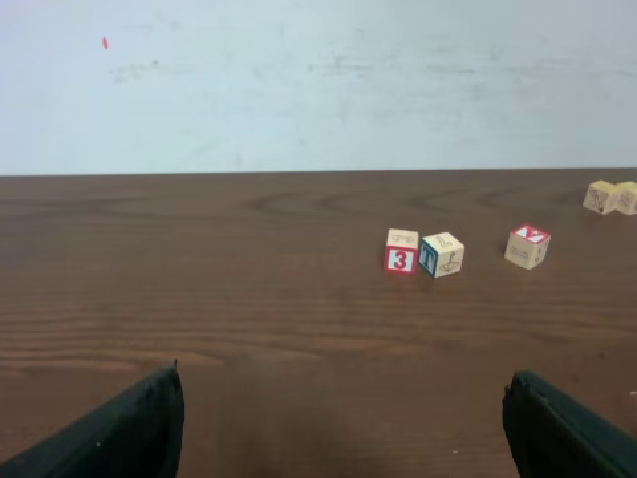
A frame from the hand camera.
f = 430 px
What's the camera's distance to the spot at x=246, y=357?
12.7 inches
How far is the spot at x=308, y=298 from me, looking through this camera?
14.9 inches
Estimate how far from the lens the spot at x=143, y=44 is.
20.3 inches
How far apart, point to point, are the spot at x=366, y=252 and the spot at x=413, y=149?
8.9 inches
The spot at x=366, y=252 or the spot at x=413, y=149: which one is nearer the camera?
the spot at x=366, y=252
